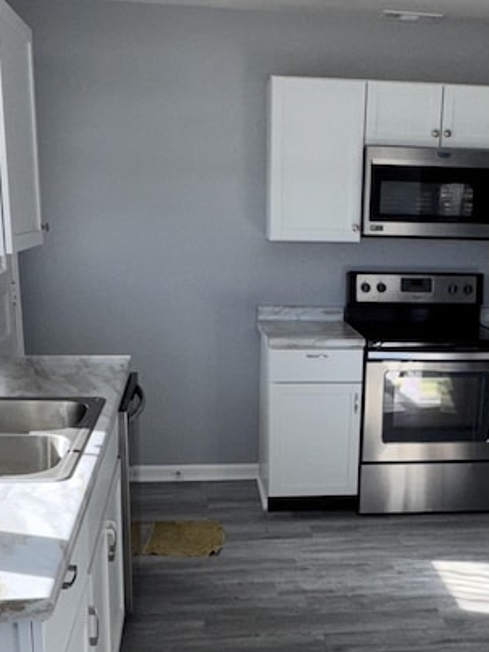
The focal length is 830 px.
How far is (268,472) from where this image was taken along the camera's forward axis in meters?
4.12

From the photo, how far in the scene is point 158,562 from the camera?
3533 millimetres

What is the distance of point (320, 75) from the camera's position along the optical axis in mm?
4414

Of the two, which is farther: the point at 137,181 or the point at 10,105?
the point at 137,181

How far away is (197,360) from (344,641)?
6.65 feet

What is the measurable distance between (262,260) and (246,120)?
71cm

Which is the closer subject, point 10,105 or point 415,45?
point 10,105

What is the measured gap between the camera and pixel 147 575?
3.40 m

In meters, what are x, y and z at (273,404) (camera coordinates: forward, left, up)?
(4.05, -0.15, -0.39)

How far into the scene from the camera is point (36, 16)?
4.33 meters

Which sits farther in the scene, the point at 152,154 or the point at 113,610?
the point at 152,154

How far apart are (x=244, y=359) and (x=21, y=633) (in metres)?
3.25

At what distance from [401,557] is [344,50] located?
2557 mm

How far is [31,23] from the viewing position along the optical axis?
4355mm

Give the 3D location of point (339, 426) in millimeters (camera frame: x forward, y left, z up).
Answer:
(4060, -473, -502)

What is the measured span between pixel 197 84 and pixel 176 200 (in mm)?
576

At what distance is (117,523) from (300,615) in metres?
0.86

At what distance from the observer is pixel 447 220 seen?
163 inches

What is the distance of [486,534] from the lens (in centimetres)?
384

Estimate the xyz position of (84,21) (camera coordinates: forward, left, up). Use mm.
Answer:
(4326, 752, 1442)

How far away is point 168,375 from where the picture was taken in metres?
4.55
